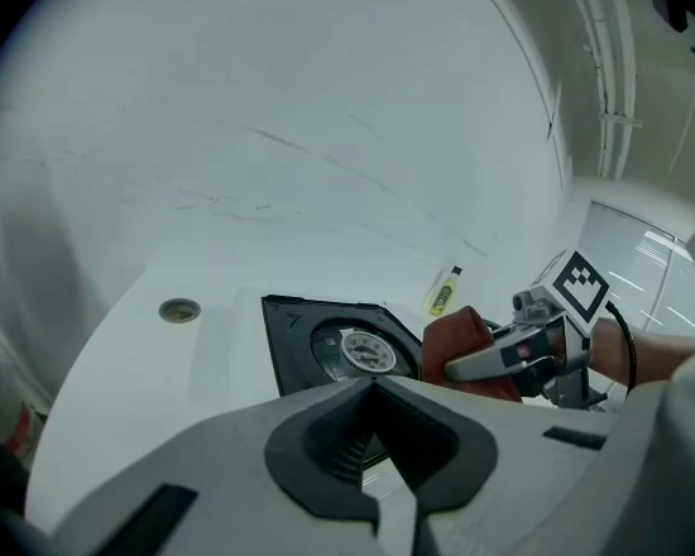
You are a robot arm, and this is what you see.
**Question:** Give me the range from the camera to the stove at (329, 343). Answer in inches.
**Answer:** 8.3 in from the camera.

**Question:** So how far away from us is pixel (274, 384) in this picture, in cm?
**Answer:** It's 13.3 cm away.

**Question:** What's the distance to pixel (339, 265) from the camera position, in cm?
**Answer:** I'd say 48.3 cm.

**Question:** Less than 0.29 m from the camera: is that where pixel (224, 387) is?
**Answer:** Yes

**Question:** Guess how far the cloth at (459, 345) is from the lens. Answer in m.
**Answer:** It's roughly 0.170 m from the lens.

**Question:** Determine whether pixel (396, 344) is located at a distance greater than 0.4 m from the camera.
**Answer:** No

